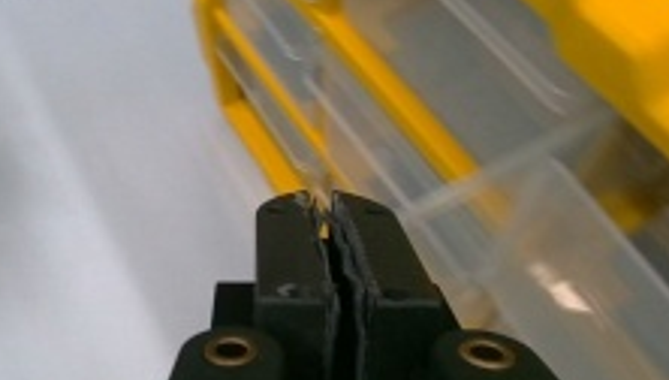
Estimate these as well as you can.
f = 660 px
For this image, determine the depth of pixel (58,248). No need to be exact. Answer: 45 centimeters.
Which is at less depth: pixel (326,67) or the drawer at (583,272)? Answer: The drawer at (583,272).
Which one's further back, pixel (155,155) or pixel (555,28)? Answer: Pixel (155,155).
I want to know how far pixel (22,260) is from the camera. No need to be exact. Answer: 44 centimeters.
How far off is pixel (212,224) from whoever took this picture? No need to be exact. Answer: 46 centimeters.
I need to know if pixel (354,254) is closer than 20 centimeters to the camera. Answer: Yep.
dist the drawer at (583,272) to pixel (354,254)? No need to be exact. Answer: 9 centimeters.
